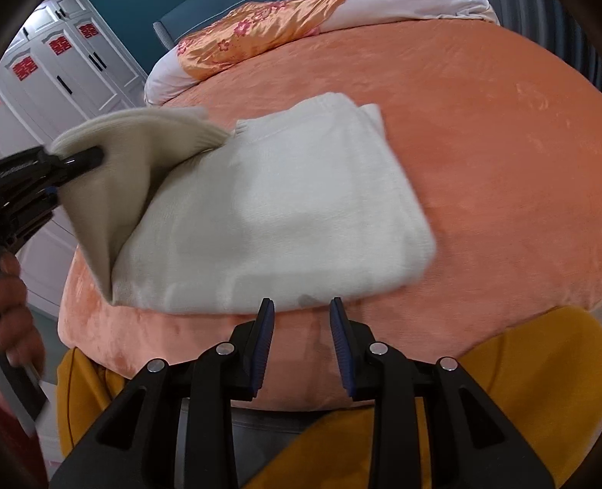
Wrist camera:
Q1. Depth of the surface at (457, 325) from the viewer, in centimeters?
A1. It's 12.2 centimeters away.

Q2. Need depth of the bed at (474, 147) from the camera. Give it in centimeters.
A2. It's roughly 17.6 centimeters from the lens.

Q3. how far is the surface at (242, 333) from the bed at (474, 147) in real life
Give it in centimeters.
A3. Close to 25.6 centimeters.

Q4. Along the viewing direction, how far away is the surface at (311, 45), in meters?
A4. Estimated at 0.532 meters.

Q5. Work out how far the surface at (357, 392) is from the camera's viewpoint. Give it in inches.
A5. About 2.5 inches from the camera.

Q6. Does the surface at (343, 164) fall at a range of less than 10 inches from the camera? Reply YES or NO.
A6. YES

